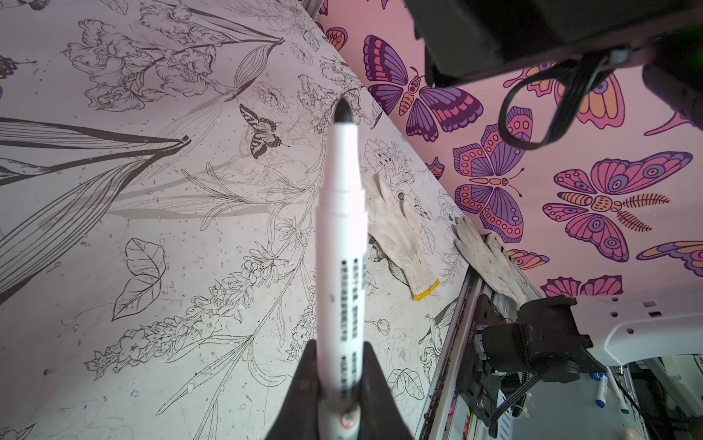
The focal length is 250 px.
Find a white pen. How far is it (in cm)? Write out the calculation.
Location: (340, 213)
Edges: (316, 268), (365, 269)
Size in the image = sqrt((365 - 316)**2 + (269 - 268)**2) = 49 px
Real size ~ 1.2 cm
Distance = focal length * real size / size in the image = 250 * 1.2 / 49 = 6.1 cm
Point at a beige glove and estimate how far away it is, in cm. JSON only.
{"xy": [394, 225], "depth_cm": 43.0}
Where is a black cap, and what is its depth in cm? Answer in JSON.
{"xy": [342, 112], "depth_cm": 5.6}
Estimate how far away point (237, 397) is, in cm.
21.8
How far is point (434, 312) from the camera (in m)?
0.399
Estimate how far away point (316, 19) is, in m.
0.679
